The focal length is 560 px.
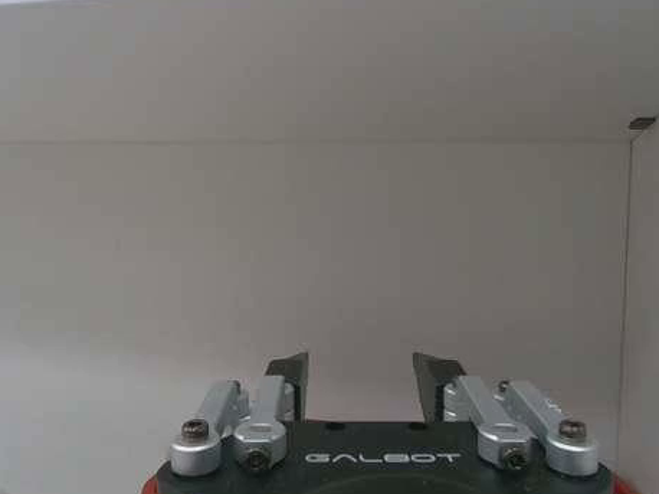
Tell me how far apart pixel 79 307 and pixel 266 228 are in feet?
0.609

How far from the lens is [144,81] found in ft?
1.027

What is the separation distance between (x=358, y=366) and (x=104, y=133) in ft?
0.882

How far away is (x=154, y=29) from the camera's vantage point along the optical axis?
0.243 metres

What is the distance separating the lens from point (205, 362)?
452 millimetres

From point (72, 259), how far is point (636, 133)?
0.448m

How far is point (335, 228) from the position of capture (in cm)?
42.6

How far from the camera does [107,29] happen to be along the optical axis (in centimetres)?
24.5

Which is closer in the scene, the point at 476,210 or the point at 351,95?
the point at 351,95

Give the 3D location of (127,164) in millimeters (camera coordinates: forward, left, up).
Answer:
(479, 171, 70)

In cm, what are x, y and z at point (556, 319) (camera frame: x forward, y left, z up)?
(38.0, -15.4, -4.9)

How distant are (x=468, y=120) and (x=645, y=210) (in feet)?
0.388

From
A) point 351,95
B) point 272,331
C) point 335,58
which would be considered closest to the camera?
point 335,58

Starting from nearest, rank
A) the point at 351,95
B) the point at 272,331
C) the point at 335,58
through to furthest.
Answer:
the point at 335,58 < the point at 351,95 < the point at 272,331

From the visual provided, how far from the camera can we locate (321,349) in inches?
16.74

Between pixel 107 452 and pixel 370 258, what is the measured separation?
0.277 m

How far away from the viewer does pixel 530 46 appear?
0.232 metres

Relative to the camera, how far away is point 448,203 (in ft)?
1.324

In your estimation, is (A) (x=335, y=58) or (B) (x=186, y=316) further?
(B) (x=186, y=316)

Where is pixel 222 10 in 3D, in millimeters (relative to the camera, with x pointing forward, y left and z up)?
(219, 42, 92)

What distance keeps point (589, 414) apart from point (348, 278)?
7.39 inches

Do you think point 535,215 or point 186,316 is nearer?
point 535,215

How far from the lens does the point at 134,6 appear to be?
0.222 meters
